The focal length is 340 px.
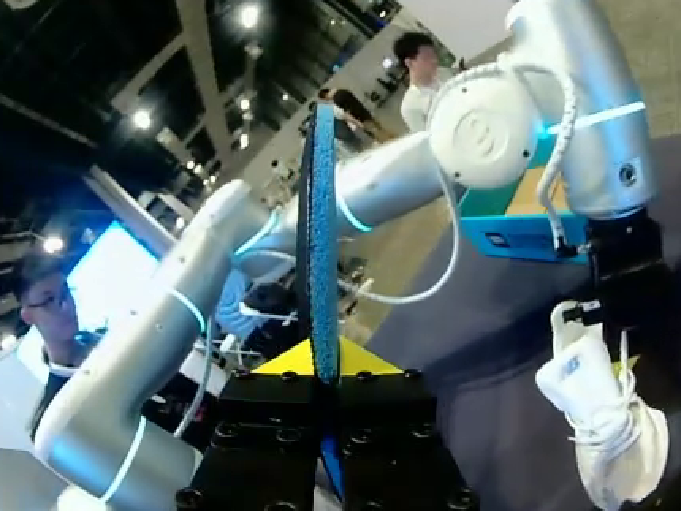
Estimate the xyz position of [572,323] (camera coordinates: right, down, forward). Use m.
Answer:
(0.242, 0.079, 0.284)

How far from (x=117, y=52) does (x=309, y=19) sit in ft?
14.454

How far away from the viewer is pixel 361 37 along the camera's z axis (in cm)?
618.8

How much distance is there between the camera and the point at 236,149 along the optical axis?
7.038 metres

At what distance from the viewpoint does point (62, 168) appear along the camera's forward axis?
439.1cm

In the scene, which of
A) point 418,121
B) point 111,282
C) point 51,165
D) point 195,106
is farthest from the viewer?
point 195,106

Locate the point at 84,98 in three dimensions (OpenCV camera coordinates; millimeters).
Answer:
(-4375, -2527, 3962)

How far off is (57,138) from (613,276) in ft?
21.855

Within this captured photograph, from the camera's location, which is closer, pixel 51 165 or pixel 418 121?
pixel 418 121

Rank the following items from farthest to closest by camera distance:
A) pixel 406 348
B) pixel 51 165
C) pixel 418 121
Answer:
pixel 51 165 → pixel 418 121 → pixel 406 348

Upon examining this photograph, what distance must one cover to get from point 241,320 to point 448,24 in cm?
589.4

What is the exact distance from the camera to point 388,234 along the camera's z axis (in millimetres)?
3444

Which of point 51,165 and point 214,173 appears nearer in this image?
point 51,165

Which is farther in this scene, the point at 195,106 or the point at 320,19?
the point at 195,106

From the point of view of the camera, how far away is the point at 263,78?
6.860 metres

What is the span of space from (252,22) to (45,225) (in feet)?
20.675

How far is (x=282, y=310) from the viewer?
278.7 centimetres

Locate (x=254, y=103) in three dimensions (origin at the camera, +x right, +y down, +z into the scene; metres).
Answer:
(-1.999, -3.485, 6.957)

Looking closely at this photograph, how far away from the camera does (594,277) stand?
0.239 m

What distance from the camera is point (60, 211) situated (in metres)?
4.921

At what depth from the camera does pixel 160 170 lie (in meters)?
6.631

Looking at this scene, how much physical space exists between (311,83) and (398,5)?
9.103 ft

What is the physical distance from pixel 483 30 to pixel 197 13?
207.94 inches
